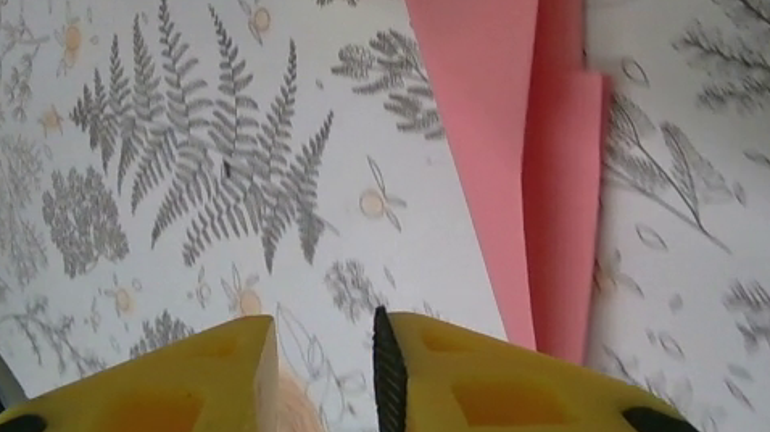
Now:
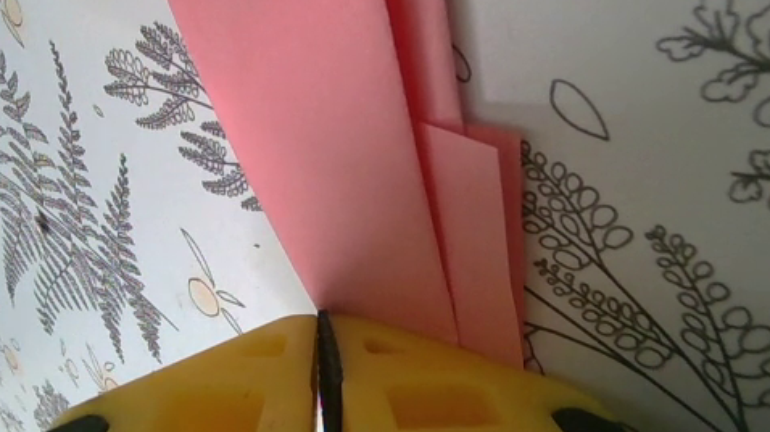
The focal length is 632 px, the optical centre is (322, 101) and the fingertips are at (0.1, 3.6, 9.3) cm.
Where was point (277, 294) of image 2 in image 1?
[440, 193]
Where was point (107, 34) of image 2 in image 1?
[346, 36]
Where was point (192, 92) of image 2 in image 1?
[406, 70]
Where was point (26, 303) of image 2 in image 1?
[171, 242]
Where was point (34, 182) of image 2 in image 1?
[229, 139]
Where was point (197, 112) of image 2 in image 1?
[406, 82]
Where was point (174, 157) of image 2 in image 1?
[378, 110]
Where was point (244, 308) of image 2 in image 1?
[406, 207]
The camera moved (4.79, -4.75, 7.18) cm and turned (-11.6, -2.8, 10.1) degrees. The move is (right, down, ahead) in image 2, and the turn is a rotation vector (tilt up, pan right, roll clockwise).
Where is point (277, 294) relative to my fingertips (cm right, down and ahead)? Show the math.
In image 1: (440, 193)
Lens distortion: small
Without the rotation = (440, 193) rotated by (11.6, 2.8, -10.1) degrees = (475, 40)
Disparity in y = 40 - 294 = -254 px
Pixels from centre = 40 - 101 = -61 px
Depth = (focal length × move down - pixels from centre × move ahead) / disparity = (632 × (-4.75) - (-61) × 7.18) / (-254) = (-3002 - (-437.98)) / (-254) = -2564.02 / (-254) = 10.1 cm
Right of the camera = (x - centre x) × depth / focal length = (277 - 322) × 10.1 / 632 = -0.7 cm
Down from the camera = (y - centre y) × depth / focal length = (294 - 101) × 10.1 / 632 = 3.1 cm
Offset = (right, down, depth) - fingertips = (-0.7, 3.1, 10.1) - (0.1, 3.6, 9.3) = (-0.8, -0.5, 0.8) cm
Between the fingers? maybe
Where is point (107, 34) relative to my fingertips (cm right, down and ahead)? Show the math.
In image 1: (346, 36)
Lens distortion: small
Without the rotation = (346, 36) rotated by (11.6, 2.8, -10.1) degrees = (355, -104)
Disparity in x = 355 - 107 = 248 px
Pixels from centre = 355 - 322 = 33 px
Depth = (focal length × move right - pixels from centre × move ahead) / disparity = (632 × 4.79 - 33 × 7.18) / 248 = (3027.28 - 236.94) / 248 = 2790.34 / 248 = 11.3 cm
Right of the camera = (x - centre x) × depth / focal length = (107 - 322) × 11.3 / 632 = -3.8 cm
Down from the camera = (y - centre y) × depth / focal length = (34 - 101) × 11.3 / 632 = -1.2 cm
Offset = (right, down, depth) - fingertips = (-3.8, -1.2, 11.3) - (0.1, 3.6, 9.3) = (-3.9, -4.8, 2.0) cm
Between the fingers? no
